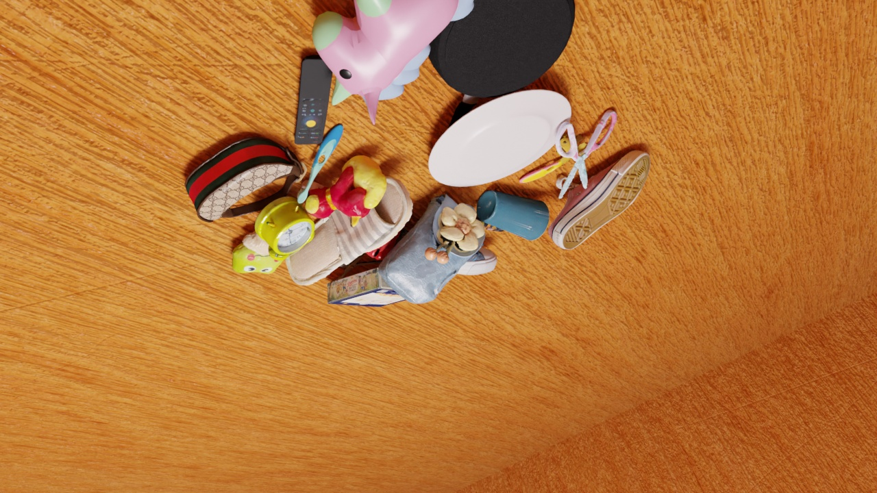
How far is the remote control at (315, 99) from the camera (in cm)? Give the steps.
Edge pixels: (317, 55), (308, 144)
Actual size parallel to the image plane ~ 12.0 cm
Apparent size = sqrt((317 - 308)**2 + (144 - 55)**2) = 89 px
Focal length ~ 630 px
Distance from the camera = focal length * actual size / apparent size = 630 * 12.0 / 89 = 84.9 cm
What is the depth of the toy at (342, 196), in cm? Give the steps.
Edge pixels: (310, 215), (377, 163)
Actual size parallel to the image plane ~ 12.8 cm
Apparent size = sqrt((377 - 310)**2 + (215 - 163)**2) = 85 px
Distance from the camera = focal length * actual size / apparent size = 630 * 12.8 / 85 = 94.9 cm
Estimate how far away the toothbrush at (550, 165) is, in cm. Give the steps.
Edge pixels: (520, 182), (587, 145)
Actual size parallel to the image plane ~ 13.6 cm
Apparent size = sqrt((587 - 520)**2 + (182 - 145)**2) = 77 px
Distance from the camera = focal length * actual size / apparent size = 630 * 13.6 / 77 = 111.3 cm
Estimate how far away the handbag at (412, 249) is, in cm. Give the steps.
Edge pixels: (457, 204), (383, 278)
Actual size parallel to the image plane ~ 17.9 cm
Apparent size = sqrt((457 - 383)**2 + (278 - 204)**2) = 105 px
Distance from the camera = focal length * actual size / apparent size = 630 * 17.9 / 105 = 107.4 cm
